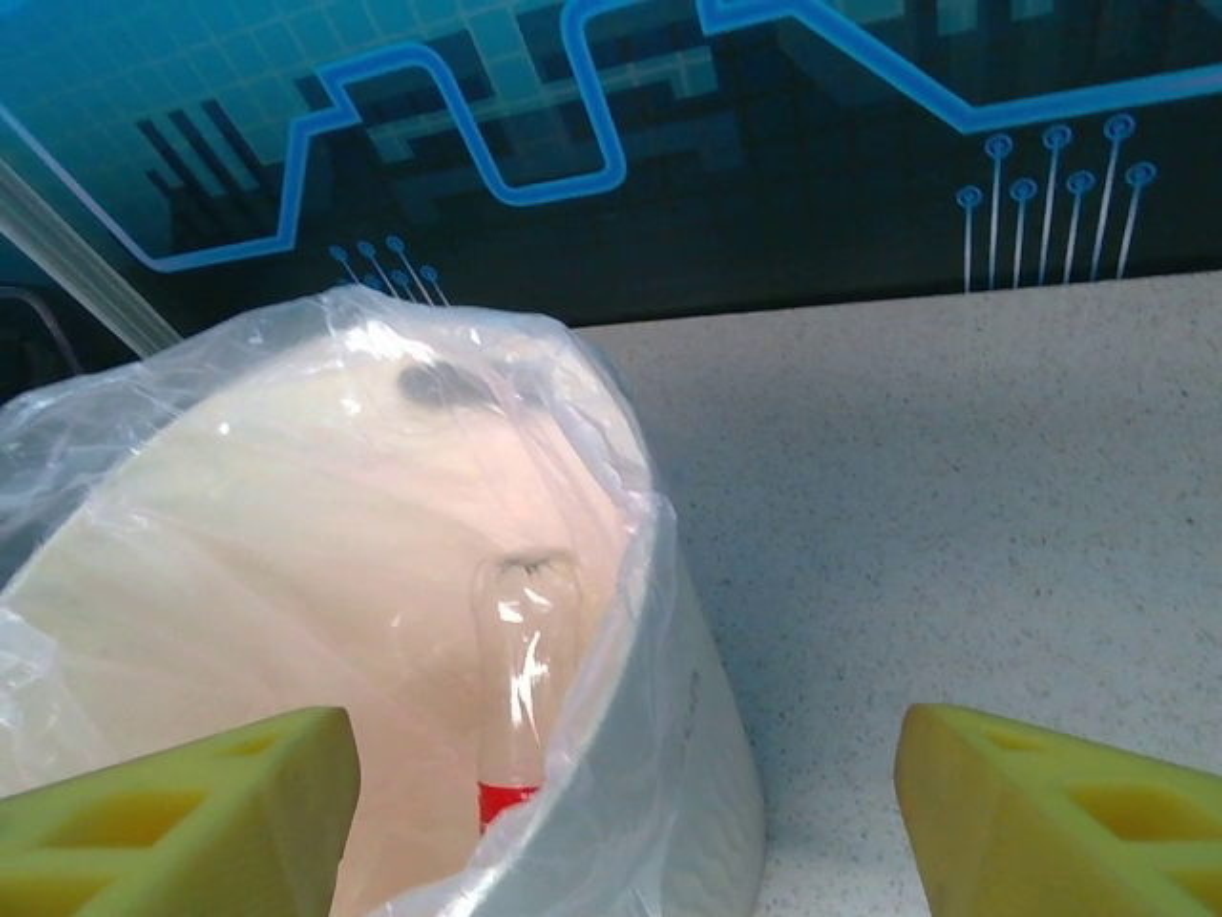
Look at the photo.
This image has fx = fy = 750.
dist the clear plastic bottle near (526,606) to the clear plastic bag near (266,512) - 0.140 m
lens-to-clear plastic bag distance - 0.344 m
